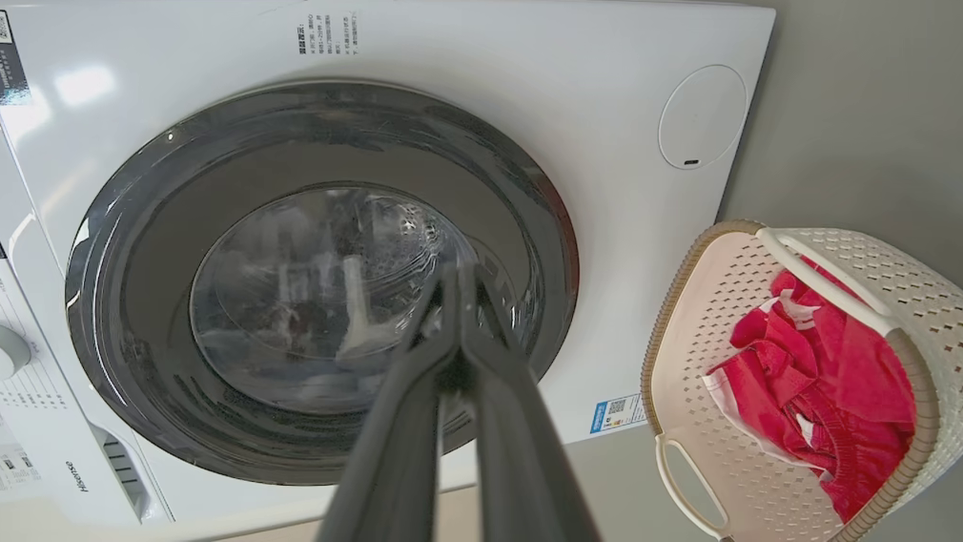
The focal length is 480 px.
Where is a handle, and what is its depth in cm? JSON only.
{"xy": [868, 311], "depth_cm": 29.5}
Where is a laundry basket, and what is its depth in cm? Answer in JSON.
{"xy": [948, 338], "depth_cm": 29.2}
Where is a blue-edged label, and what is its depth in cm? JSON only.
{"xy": [618, 411], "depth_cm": 71.6}
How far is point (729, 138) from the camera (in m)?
0.525
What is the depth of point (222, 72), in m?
0.367
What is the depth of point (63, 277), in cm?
41.1
